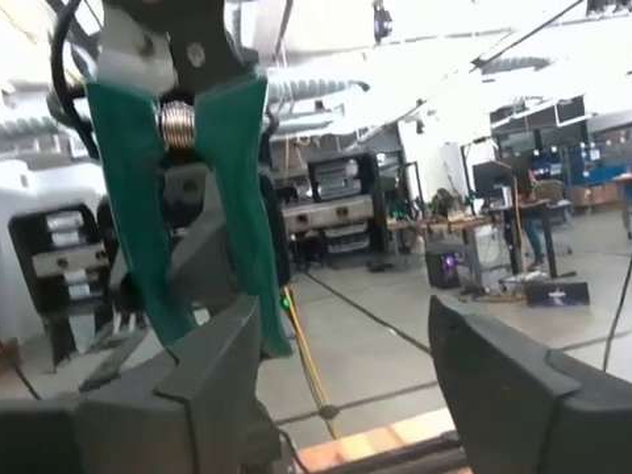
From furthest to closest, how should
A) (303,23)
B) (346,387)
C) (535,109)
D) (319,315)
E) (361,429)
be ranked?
(535,109) > (319,315) > (303,23) > (346,387) > (361,429)

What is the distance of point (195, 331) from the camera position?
79 mm

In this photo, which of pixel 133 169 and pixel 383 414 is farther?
pixel 383 414

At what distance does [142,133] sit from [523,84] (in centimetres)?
679.8

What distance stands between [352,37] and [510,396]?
194.32 inches

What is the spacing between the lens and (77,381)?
1216 mm

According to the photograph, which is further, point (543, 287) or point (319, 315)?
point (319, 315)

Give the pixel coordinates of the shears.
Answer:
(186,186)

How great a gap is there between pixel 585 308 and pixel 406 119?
339.5 centimetres

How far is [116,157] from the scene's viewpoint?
12.3 cm

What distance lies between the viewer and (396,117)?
5.95 metres

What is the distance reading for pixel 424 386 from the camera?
2.96m

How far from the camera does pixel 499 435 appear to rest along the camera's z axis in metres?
0.07

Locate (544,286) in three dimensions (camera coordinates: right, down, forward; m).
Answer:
(2.220, 0.479, 4.161)

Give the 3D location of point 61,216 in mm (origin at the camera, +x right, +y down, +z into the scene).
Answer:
(-131, -11, 215)

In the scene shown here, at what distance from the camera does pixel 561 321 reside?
3.68 meters

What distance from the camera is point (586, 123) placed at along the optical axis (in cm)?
606.8

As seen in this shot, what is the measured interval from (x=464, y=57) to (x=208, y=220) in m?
5.83
